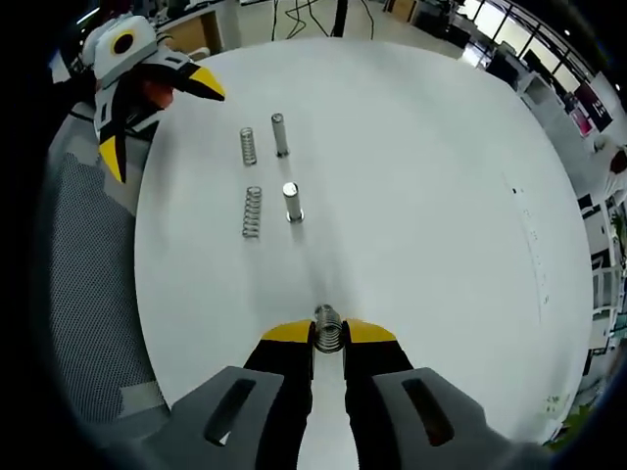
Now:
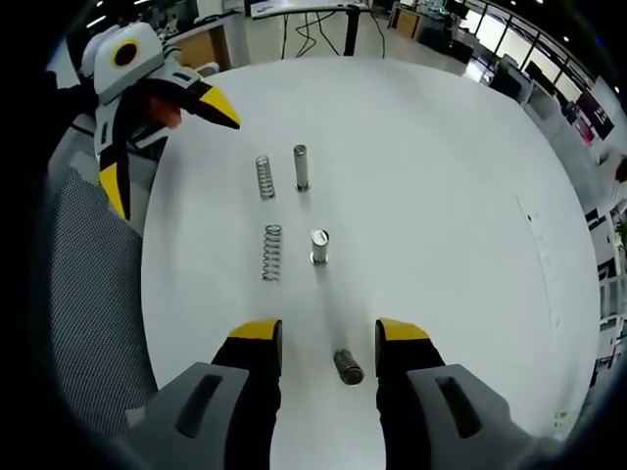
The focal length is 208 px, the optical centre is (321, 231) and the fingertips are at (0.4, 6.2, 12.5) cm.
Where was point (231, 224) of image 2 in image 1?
[217, 189]
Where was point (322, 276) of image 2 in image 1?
[298, 232]
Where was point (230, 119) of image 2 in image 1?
[216, 93]
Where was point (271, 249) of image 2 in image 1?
[251, 208]
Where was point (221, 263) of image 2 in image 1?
[207, 225]
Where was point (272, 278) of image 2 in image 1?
[252, 235]
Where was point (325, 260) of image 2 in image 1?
[301, 218]
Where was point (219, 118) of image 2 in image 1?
[206, 93]
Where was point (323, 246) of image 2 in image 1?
[294, 197]
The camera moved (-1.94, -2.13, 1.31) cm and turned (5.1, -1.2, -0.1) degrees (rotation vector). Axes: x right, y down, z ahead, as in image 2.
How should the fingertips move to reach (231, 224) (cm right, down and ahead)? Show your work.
Match in image 1: (217, 189)
Lens distortion: too large to triangulate
Depth ≈ 20.3 cm
Right of the camera ≈ -9.4 cm
Down from the camera ≈ -0.7 cm
From the fingertips = (right, down, depth) - fingertips = (-9.4, -0.7, 20.3) - (0.4, 6.2, 12.5) = (-9.8, -6.9, 7.8) cm
Between the fingers? no
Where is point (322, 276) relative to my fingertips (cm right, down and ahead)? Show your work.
Match in image 1: (298, 232)
Lens distortion: small
With the camera's turn undone = (298, 232) rotated by (-5.1, 1.2, 0.1) degrees = (302, 251)
Parallax in y = 251 - 276 = -25 px
Pixels from centre = 251 - 231 = 20 px
Depth = (focal length · move down - pixels from centre · move ahead) / parallax = (208 · (-2.13) - 20 · 1.31) / (-25) = (-443.04 - 26.2) / (-25) = -469.24 / (-25) = 18.8 cm
Right of the camera = (x - centre x) · depth / focal length = (322 - 321) · 18.8 / 208 = 0.1 cm
Down from the camera = (y - centre y) · depth / focal length = (276 - 231) · 18.8 / 208 = 4.1 cm
From the fingertips = (right, down, depth) - fingertips = (0.1, 4.1, 18.8) - (0.4, 6.2, 12.5) = (-0.3, -2.1, 6.3) cm
Between the fingers? no
